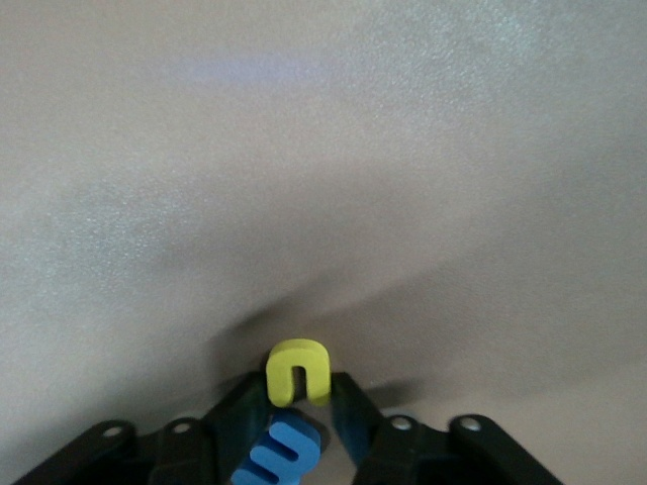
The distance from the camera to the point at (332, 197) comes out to 5.2 in.
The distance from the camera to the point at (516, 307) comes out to 5.5 in.
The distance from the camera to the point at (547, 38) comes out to 4.7 in.
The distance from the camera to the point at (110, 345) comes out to 5.9 in.
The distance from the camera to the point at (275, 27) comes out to 4.7 in.
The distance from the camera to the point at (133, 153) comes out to 5.2 in.
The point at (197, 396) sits 6.1 in from the camera.
